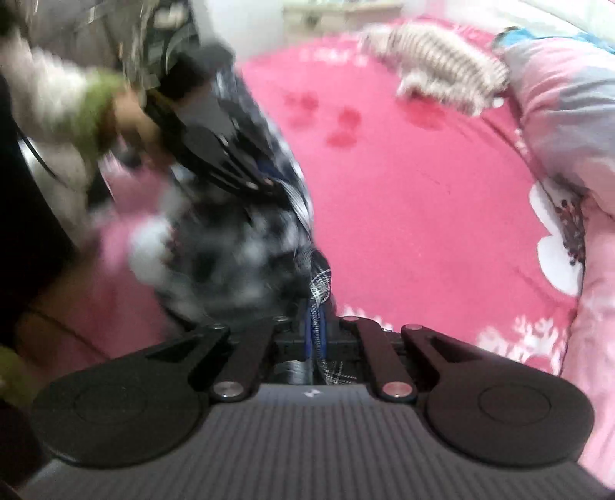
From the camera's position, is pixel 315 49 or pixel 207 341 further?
pixel 315 49

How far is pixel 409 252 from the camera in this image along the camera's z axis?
283mm

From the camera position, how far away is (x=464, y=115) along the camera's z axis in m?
0.409

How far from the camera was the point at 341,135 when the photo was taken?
41.4 centimetres

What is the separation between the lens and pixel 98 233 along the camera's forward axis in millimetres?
359

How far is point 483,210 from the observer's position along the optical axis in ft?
0.972

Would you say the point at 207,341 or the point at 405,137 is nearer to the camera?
the point at 207,341

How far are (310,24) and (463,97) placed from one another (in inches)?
40.90

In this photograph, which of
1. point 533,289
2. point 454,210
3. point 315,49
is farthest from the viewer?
point 315,49

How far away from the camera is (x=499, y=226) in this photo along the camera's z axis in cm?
28.1

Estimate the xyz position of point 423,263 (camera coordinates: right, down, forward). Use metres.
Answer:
(0.109, 0.015, 0.274)

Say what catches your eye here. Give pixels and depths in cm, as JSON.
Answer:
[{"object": "bed", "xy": [423, 200], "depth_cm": 32.0}]

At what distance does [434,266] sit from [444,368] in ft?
0.735

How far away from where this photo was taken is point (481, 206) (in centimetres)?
30.0

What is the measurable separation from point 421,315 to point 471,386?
198mm

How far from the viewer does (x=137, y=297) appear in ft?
0.941

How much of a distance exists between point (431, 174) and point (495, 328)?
20.8 centimetres

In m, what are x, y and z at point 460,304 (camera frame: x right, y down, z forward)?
(0.136, 0.053, 0.240)
